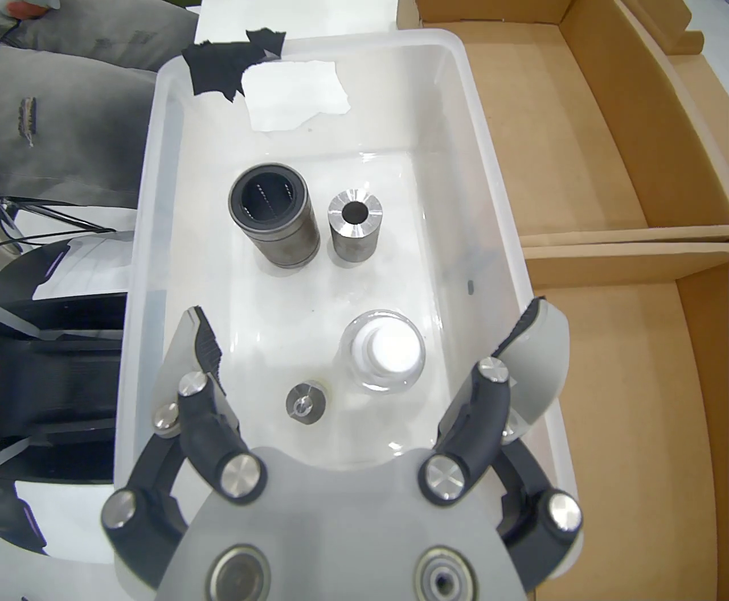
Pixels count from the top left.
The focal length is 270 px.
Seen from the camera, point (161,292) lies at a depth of 147 mm.
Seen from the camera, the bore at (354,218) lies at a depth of 199 mm.
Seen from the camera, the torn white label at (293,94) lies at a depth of 196 mm.
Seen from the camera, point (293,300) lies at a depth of 229 mm.
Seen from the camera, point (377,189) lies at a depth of 251 mm.
